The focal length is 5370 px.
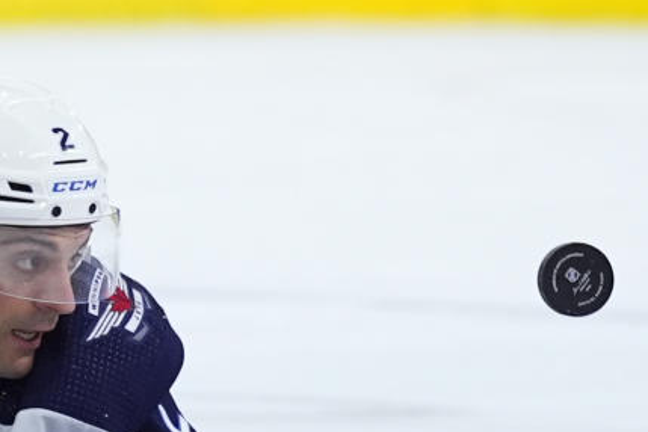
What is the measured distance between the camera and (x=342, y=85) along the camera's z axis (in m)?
23.1

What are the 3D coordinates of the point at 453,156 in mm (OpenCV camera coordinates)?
(451, -207, 18680)

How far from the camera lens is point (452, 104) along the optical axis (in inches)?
856

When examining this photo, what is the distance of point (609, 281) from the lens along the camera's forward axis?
605 centimetres

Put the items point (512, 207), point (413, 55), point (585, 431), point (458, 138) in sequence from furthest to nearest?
point (413, 55) > point (458, 138) > point (512, 207) > point (585, 431)

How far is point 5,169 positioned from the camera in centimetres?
577

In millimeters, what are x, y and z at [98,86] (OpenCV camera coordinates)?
(-928, -533, 22139)

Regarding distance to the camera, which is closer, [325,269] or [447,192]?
[325,269]

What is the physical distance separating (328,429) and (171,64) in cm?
1510

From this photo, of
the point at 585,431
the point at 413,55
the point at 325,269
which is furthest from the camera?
the point at 413,55

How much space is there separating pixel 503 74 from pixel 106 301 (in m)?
17.9

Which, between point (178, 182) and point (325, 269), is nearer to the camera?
point (325, 269)

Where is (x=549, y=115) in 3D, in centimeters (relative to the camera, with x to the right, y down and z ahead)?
(88, -39, 2104)

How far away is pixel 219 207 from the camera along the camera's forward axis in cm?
1588

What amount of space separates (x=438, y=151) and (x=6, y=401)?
42.4 ft

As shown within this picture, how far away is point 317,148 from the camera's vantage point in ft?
62.7

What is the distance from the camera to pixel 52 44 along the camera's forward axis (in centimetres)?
2557

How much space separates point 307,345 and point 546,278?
511 cm

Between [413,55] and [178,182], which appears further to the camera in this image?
[413,55]

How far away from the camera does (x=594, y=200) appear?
654 inches

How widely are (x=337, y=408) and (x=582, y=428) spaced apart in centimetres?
50

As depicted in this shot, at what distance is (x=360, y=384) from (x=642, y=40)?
17.0m

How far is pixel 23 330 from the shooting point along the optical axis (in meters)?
5.89
